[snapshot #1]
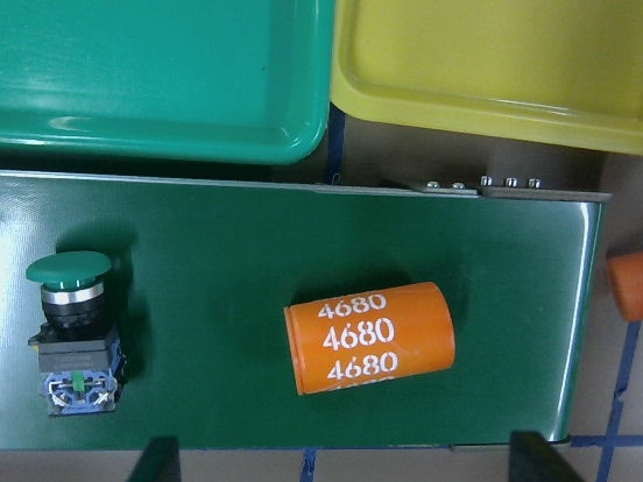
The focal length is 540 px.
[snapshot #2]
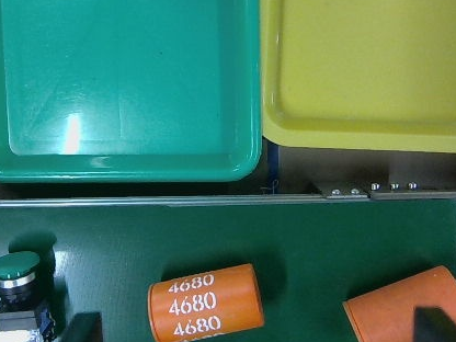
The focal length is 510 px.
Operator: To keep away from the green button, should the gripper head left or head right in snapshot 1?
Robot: Right
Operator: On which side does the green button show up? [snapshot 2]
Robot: Left
